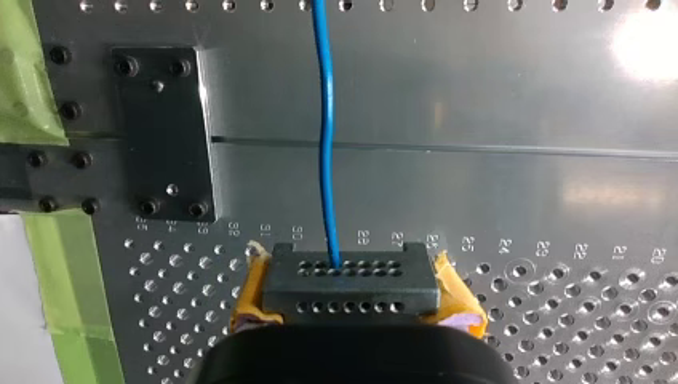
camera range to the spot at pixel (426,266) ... 4.6 in.
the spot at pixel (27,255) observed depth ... 12.8 in.
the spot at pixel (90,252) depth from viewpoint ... 12.5 in.
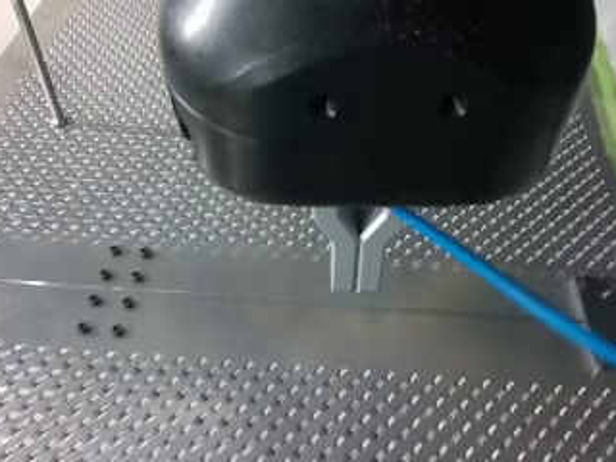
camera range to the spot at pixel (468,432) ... 18.1 in.
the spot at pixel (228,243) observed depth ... 23.1 in.
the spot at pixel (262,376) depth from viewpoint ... 19.2 in.
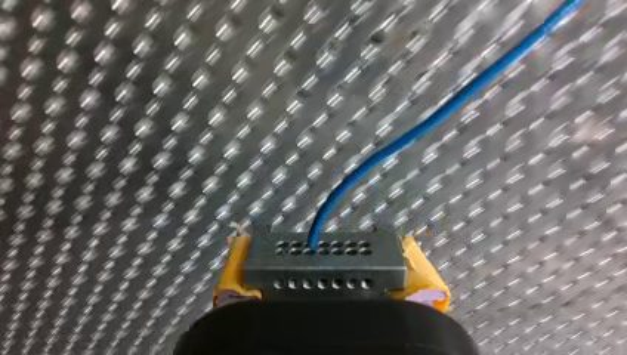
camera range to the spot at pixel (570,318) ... 11.4 in.
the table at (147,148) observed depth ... 9.2 in.
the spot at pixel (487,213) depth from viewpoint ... 9.6 in.
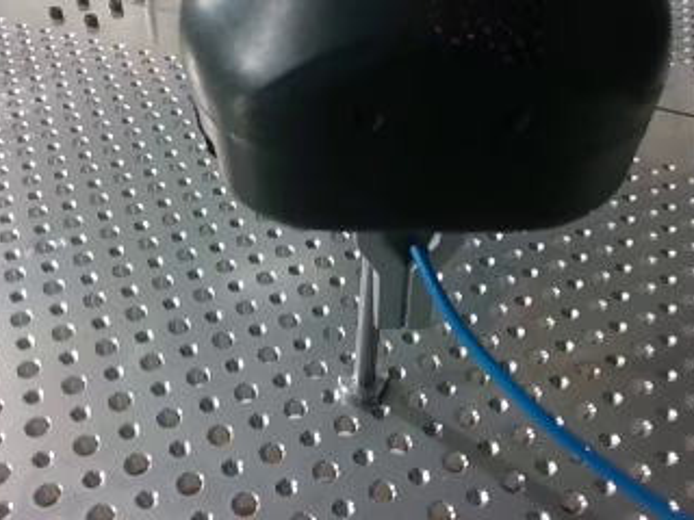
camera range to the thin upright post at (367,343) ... 9.0 in.
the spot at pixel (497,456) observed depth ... 9.0 in.
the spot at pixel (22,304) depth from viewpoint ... 10.8 in.
